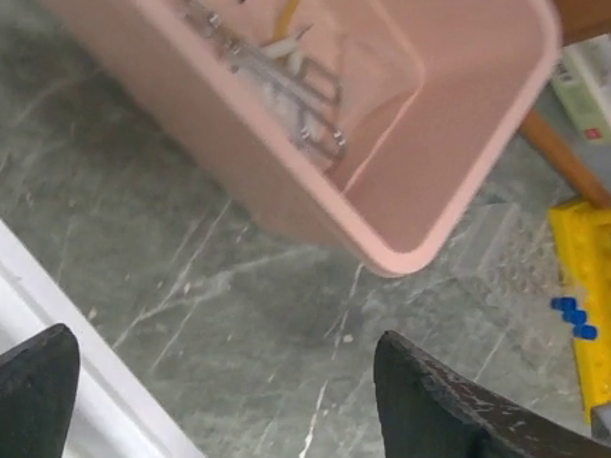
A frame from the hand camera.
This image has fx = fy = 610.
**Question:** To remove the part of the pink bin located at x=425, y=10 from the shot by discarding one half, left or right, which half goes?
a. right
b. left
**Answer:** a

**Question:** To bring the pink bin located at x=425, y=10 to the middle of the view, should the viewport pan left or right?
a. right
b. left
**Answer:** a

